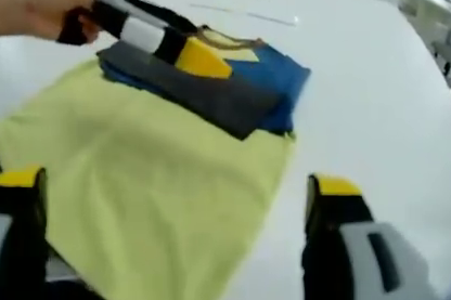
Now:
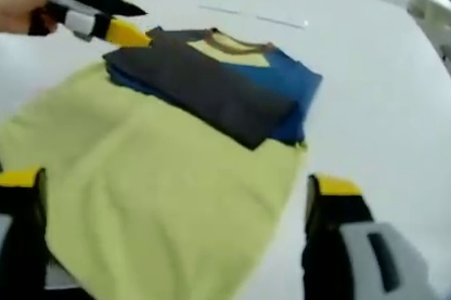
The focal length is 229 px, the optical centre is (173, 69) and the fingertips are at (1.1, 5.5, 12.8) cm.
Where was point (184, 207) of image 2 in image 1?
[178, 197]
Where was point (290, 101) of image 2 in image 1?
[278, 93]
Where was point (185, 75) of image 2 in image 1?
[177, 70]
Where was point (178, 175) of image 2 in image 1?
[171, 167]
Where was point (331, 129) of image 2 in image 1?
[320, 123]
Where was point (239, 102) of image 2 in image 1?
[229, 95]
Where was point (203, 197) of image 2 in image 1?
[195, 187]
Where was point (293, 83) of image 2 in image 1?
[282, 77]
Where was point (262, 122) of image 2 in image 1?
[252, 114]
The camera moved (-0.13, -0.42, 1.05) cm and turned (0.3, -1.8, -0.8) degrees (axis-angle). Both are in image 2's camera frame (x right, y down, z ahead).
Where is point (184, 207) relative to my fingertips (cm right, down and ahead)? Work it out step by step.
Same point in image 1: (178, 197)
Lens distortion: too large to triangulate
Estimated depth ≈ 17.6 cm
Right of the camera ≈ 1.0 cm
Down from the camera ≈ 12.3 cm
From the fingertips = (right, down, depth) − fingertips = (1.0, 12.3, 17.6) − (1.1, 5.5, 12.8) = (-0.1, 6.8, 4.8) cm
Is that point where the fingertips would close? no
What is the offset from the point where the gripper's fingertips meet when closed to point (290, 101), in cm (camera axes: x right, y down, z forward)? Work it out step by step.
Same point in image 1: (278, 93)
Lens distortion: too large to triangulate
Estimated depth ≈ 25.7 cm
Right of the camera ≈ 14.6 cm
Down from the camera ≈ 4.0 cm
From the fingertips = (right, down, depth) − fingertips = (14.6, 4.0, 25.7) − (1.1, 5.5, 12.8) = (13.5, -1.5, 12.9) cm
Is that point where the fingertips would close? no
